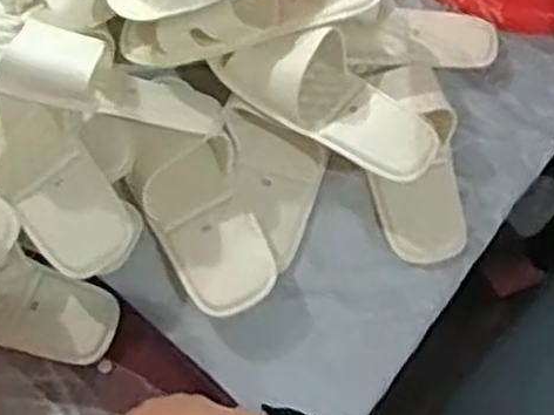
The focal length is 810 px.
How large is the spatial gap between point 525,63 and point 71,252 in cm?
52.6

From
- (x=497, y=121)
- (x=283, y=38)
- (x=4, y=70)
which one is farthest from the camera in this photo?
(x=497, y=121)

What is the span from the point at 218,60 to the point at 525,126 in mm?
336

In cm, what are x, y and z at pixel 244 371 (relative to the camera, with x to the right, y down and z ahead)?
(-3.2, 15.3, 79.9)

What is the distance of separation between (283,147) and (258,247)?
0.403 ft

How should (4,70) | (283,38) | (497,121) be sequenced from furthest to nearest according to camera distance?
(497,121), (283,38), (4,70)

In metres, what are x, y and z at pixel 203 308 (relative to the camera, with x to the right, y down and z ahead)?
(-0.071, 0.094, 0.782)

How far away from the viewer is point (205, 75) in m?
0.89

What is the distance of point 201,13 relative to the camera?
0.78m

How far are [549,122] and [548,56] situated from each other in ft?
0.26

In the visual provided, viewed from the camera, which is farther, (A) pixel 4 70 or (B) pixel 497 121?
(B) pixel 497 121

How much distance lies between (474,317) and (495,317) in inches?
1.23

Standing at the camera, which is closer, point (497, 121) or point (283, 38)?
point (283, 38)

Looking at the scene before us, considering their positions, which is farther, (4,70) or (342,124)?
(342,124)

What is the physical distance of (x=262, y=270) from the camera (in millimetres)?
780

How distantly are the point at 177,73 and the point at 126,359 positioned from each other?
311 millimetres

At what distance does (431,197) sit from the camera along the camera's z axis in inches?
33.08

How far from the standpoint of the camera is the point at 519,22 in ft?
3.05

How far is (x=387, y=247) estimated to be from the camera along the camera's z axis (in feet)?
2.73

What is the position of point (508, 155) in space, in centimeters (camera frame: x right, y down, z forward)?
(24.2, -5.7, 86.7)

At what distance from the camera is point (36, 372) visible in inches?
30.41

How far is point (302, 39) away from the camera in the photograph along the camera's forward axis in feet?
2.59

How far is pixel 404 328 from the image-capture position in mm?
818
